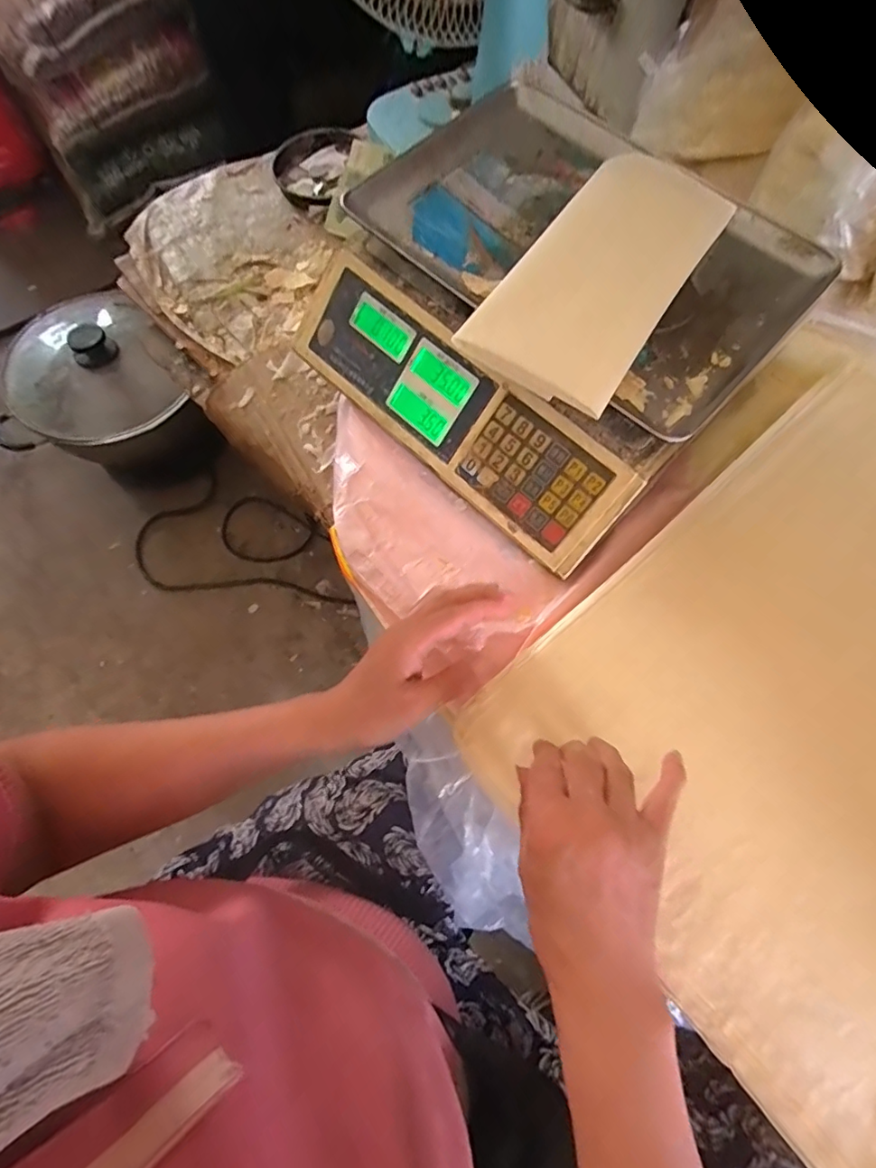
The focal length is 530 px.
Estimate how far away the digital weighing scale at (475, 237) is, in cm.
45.3
